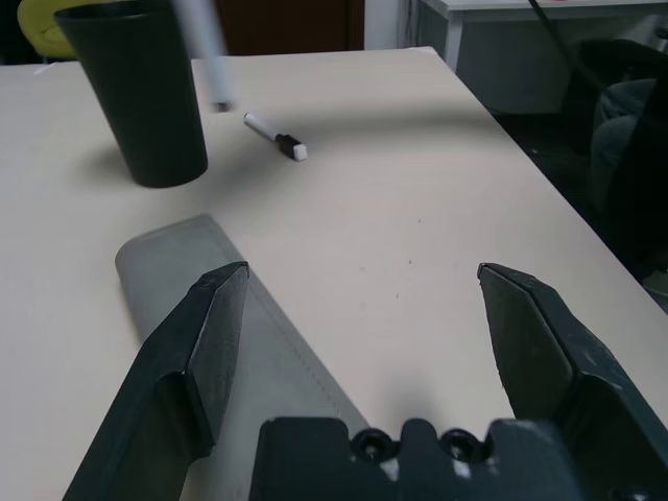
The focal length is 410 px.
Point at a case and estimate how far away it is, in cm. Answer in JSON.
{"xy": [177, 271], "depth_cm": 19.8}
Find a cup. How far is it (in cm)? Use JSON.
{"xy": [141, 95], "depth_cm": 26.4}
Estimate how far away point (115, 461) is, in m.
0.061
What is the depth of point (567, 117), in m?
1.930
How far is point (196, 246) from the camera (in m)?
0.211
